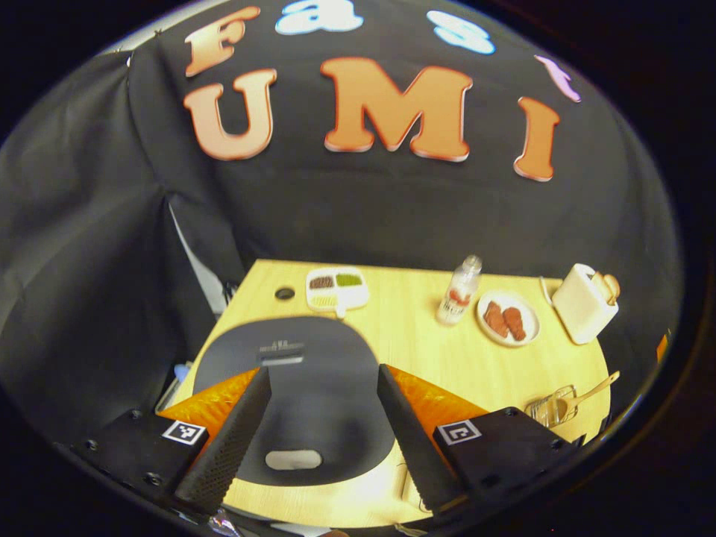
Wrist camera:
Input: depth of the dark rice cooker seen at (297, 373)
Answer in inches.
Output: 9.6
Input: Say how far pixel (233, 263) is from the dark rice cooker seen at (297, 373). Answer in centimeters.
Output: 96.4
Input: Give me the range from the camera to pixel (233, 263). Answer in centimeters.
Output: 103.2
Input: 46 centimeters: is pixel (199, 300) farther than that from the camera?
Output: yes
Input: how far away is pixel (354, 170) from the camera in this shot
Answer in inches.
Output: 23.8
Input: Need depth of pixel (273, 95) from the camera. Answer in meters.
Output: 0.456
